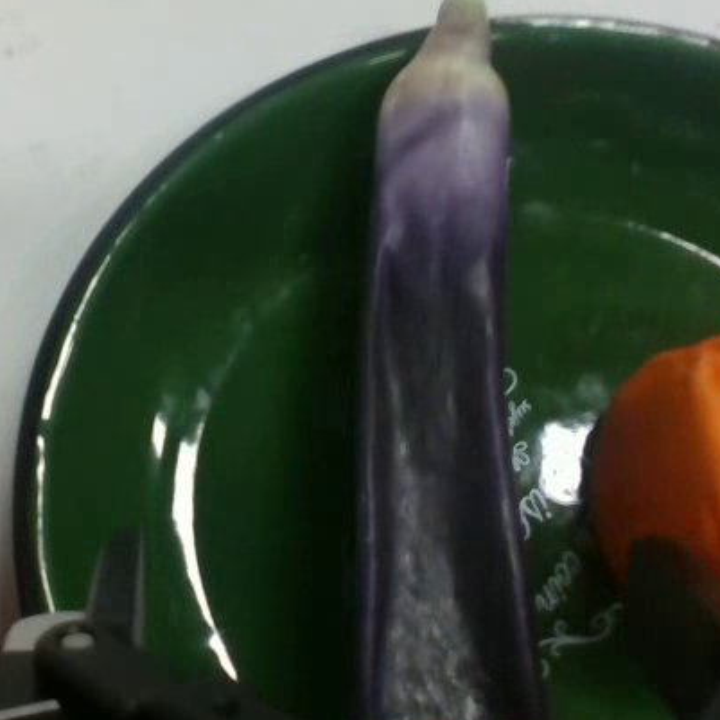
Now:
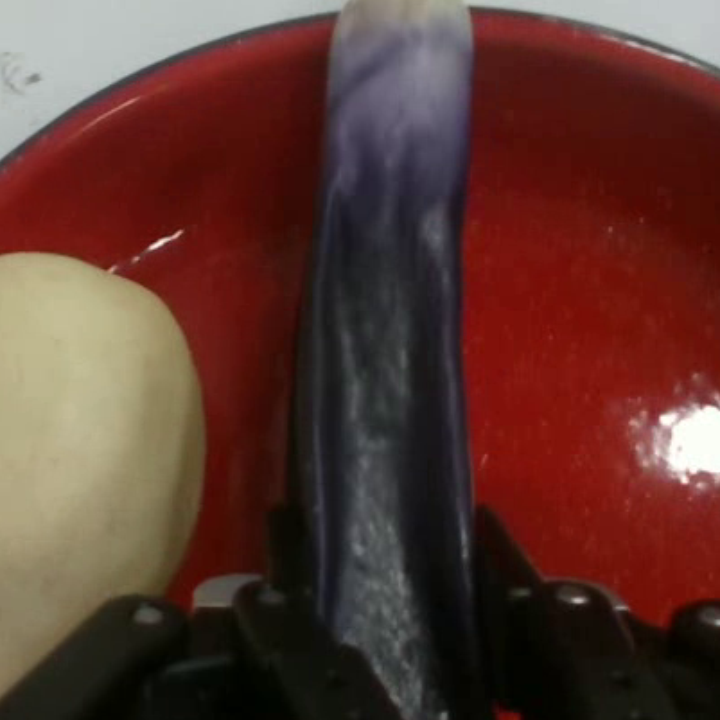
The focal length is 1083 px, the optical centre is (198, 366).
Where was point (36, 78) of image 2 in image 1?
out of view
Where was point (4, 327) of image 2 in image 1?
out of view
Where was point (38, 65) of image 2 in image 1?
out of view
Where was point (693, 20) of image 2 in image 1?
out of view
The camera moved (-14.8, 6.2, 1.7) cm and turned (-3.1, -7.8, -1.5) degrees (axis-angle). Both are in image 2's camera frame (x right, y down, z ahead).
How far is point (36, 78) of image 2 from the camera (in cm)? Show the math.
Same point in image 1: out of view, so can't triangulate
Estimated depth ≈ 27.1 cm
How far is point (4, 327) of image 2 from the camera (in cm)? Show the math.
Same point in image 1: out of view, so can't triangulate
Estimated depth ≈ 19.3 cm
